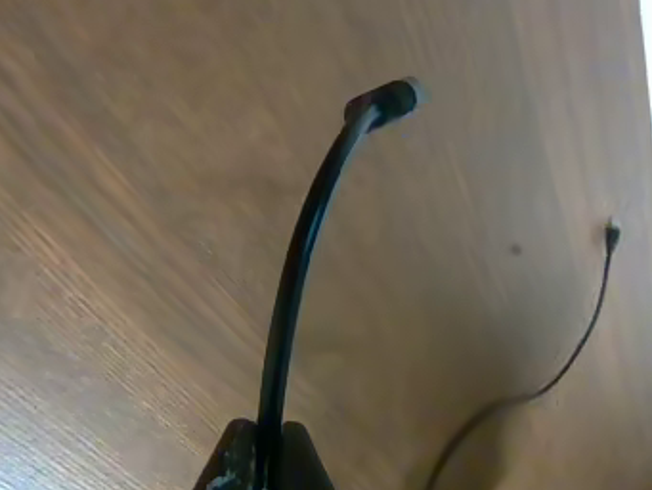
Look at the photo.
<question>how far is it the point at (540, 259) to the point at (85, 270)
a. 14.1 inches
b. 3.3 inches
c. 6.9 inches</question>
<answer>a</answer>
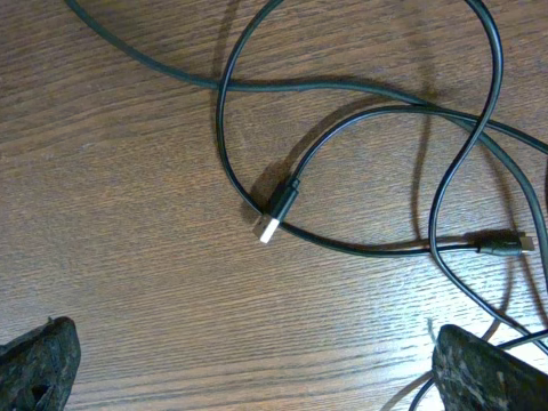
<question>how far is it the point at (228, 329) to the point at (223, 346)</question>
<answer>0.5 inches.</answer>
